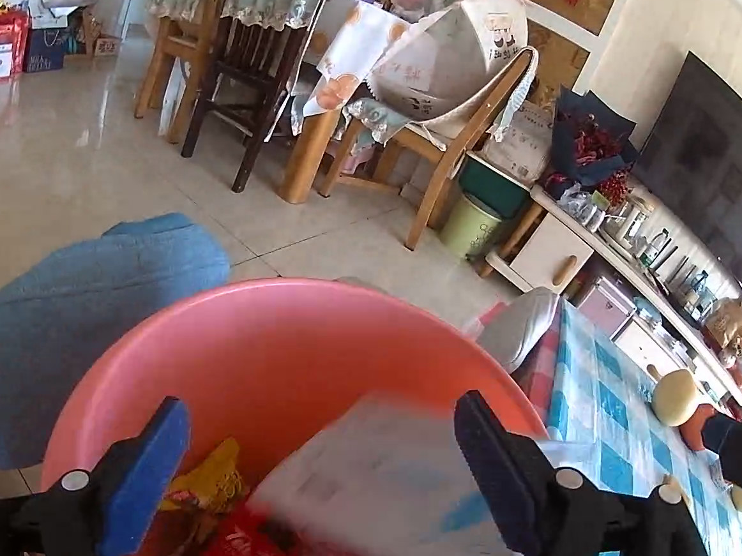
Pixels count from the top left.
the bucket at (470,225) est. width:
0.205 m
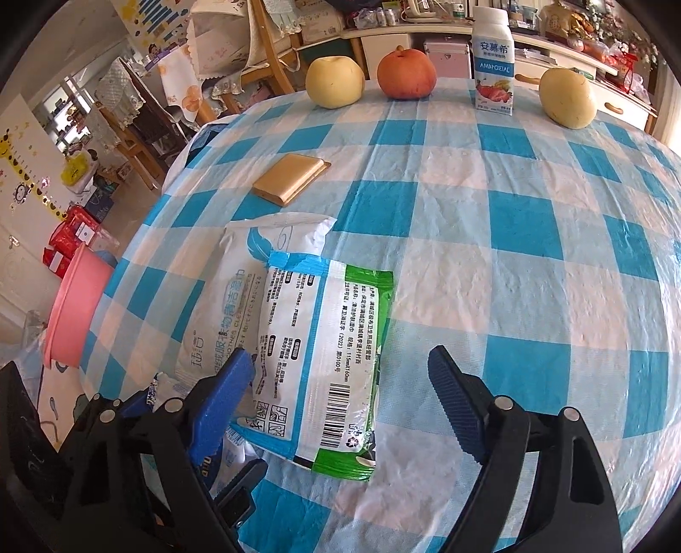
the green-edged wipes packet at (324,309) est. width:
0.058 m
